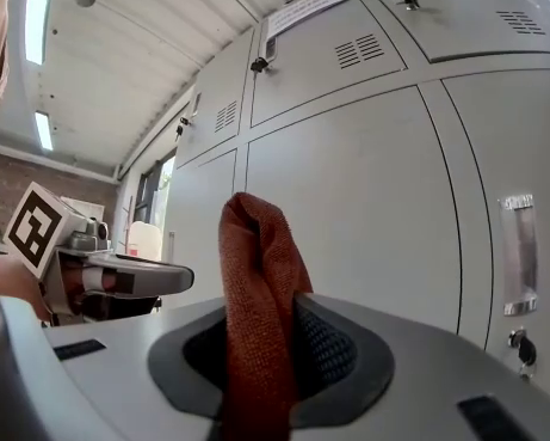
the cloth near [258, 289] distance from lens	9.3 centimetres
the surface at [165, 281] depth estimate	15.6 centimetres
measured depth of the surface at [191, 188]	38.8 centimetres
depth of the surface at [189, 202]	38.6 centimetres
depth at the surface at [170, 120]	188.7 centimetres
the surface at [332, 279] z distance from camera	18.9 centimetres
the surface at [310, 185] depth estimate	21.7 centimetres
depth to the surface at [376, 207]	17.0 centimetres
